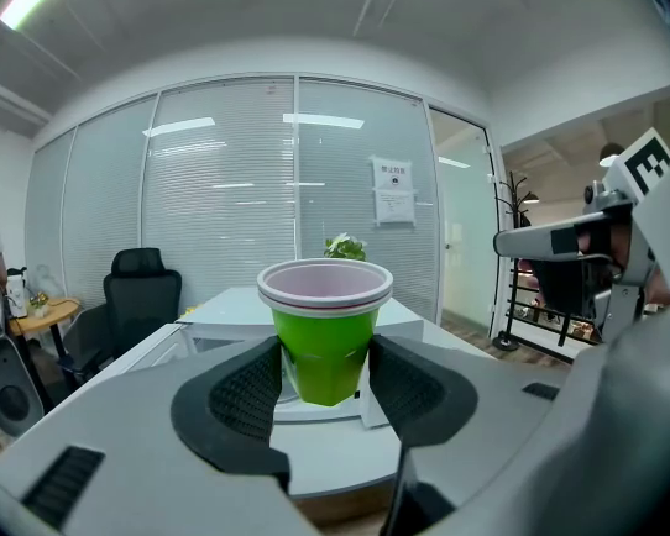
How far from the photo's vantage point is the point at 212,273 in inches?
43.00

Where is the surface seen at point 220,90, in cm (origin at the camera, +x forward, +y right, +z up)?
(88.4, -85.1, 132.1)

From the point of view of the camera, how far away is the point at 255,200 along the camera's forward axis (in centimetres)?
109.1

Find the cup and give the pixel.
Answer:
[324, 347]

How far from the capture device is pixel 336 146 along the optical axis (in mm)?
1158

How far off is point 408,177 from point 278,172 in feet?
3.220

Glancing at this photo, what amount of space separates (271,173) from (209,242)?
61.7 cm

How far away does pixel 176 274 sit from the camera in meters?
0.978

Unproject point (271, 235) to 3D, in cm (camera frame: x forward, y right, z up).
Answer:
(114.9, -41.1, 20.8)

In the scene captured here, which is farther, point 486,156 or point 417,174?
point 486,156

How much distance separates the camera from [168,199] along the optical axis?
0.943 m

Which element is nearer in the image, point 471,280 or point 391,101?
point 391,101

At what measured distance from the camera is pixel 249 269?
1.147 meters

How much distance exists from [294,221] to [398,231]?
76.5 cm

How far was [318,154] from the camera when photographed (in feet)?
3.733

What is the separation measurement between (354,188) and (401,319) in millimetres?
1117

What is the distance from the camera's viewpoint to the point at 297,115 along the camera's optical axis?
3.459 feet

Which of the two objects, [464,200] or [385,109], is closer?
[385,109]
